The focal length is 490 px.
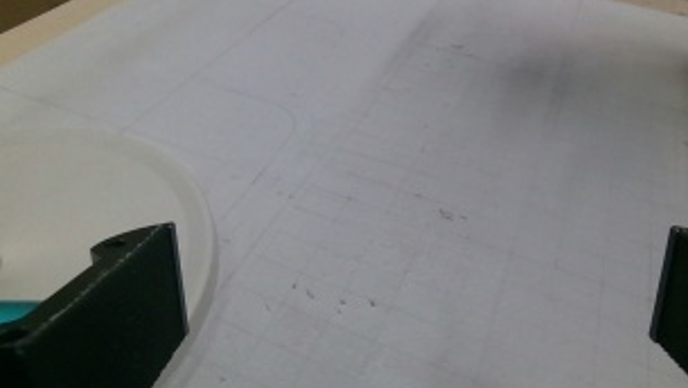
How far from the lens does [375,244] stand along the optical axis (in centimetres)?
26.3

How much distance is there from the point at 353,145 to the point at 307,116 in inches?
1.71

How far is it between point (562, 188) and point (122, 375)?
0.931ft

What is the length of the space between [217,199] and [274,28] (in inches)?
8.34

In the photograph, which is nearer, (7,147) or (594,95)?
(7,147)

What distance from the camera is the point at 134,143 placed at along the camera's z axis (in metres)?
0.301

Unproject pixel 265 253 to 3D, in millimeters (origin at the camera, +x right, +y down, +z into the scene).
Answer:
(-41, 31, 255)

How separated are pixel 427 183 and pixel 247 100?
0.145 m

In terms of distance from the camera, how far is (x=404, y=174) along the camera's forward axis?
30.4 centimetres

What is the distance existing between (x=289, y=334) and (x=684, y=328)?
17.3 cm

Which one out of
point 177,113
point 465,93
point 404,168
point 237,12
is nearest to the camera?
point 404,168

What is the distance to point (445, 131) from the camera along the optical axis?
33.7 cm

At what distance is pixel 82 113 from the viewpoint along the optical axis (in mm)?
336

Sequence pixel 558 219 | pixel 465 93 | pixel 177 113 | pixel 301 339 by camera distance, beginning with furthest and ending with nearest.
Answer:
pixel 465 93
pixel 177 113
pixel 558 219
pixel 301 339

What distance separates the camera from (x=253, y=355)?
21.4cm

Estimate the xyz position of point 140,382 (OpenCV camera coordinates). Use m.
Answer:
(-0.034, 0.031, 0.081)

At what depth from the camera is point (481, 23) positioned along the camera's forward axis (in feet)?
1.522

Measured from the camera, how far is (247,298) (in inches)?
9.26

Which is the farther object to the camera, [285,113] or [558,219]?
[285,113]

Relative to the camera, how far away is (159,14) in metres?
0.443

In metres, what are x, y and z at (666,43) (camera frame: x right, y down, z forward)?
(0.306, -0.142, 0.452)

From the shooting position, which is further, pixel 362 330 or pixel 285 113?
pixel 285 113

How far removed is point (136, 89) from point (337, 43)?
0.163m
